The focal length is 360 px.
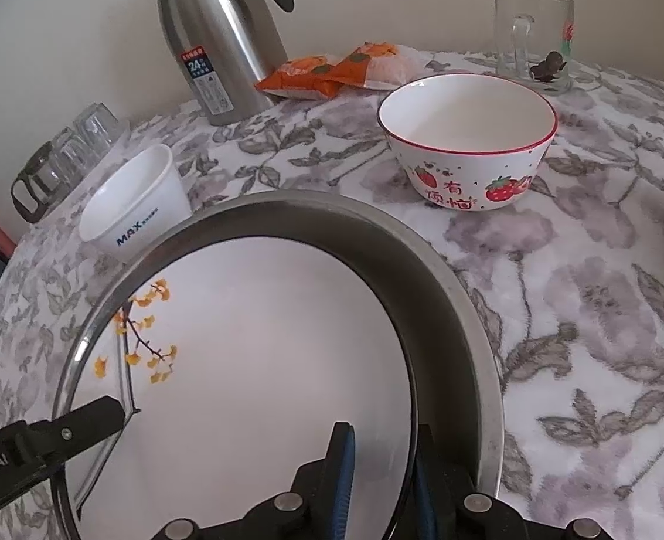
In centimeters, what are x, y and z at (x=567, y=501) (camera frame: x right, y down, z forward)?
(10.5, 10.0, 11.1)

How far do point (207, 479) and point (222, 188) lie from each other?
0.848ft

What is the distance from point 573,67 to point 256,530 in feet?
1.722

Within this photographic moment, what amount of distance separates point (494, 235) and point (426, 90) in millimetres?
122

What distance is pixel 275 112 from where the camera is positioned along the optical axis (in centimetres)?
40.1

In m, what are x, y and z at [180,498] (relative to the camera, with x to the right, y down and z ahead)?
(-0.079, 0.105, 0.139)

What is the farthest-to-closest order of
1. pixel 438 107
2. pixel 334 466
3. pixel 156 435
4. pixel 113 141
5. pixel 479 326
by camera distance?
pixel 113 141 > pixel 438 107 > pixel 156 435 > pixel 479 326 > pixel 334 466

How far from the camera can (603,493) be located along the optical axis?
10.5 centimetres

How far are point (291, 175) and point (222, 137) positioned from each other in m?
0.161

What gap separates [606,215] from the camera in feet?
0.635

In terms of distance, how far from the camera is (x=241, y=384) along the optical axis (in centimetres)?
16.4

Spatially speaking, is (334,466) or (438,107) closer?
(334,466)

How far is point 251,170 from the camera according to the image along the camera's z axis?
1.090ft

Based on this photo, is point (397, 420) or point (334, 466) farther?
point (397, 420)

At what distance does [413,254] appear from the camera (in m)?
0.141

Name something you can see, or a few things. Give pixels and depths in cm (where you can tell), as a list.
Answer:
- white MAX bowl [132,213]: 25.6 cm
- steel basin [433,278]: 13.2 cm
- white plate [255,366]: 16.6 cm
- glass mug [533,37]
- strawberry bowl [466,137]: 26.3 cm
- steel thermos [220,31]

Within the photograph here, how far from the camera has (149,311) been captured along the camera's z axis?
7.34 inches

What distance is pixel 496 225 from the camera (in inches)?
8.38
